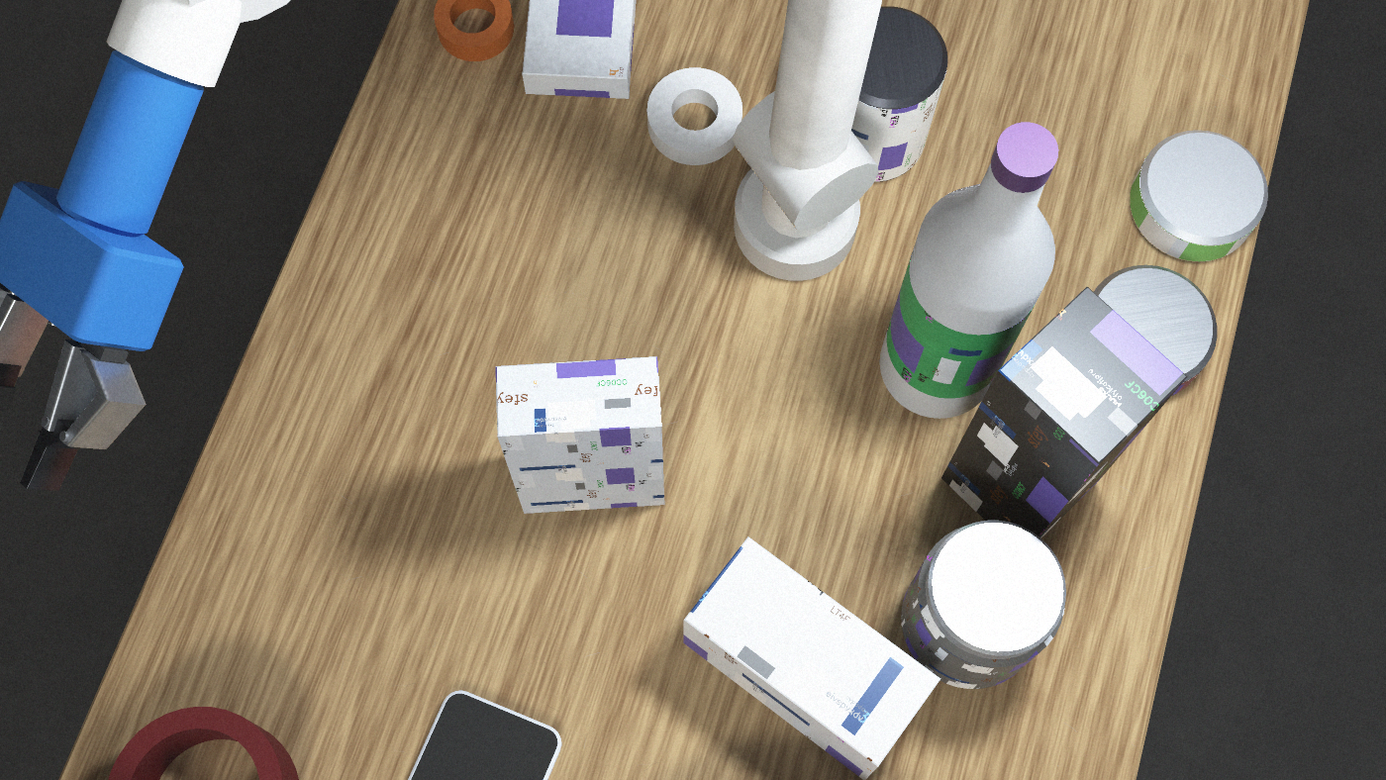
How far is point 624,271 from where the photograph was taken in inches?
43.53

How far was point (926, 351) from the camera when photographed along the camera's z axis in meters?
0.98

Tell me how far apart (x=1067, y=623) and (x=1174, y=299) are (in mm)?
221

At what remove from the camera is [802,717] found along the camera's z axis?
957 millimetres

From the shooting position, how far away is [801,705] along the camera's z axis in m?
0.94

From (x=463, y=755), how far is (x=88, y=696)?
0.86 meters

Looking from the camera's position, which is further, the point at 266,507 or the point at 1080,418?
the point at 266,507

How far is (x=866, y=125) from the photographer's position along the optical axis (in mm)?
1053

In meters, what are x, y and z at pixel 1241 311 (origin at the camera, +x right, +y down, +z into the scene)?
(0.615, -0.088, 1.845)

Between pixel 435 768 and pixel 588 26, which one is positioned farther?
pixel 588 26

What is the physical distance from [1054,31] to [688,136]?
10.92 inches

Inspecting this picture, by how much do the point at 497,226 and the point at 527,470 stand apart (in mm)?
225

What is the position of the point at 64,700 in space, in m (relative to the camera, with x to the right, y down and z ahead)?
(-0.646, 0.319, 1.694)

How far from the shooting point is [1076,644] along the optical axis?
1024mm

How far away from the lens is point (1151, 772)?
1.68m

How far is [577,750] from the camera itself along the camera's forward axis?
1.00 meters

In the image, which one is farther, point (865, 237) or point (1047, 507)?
point (865, 237)
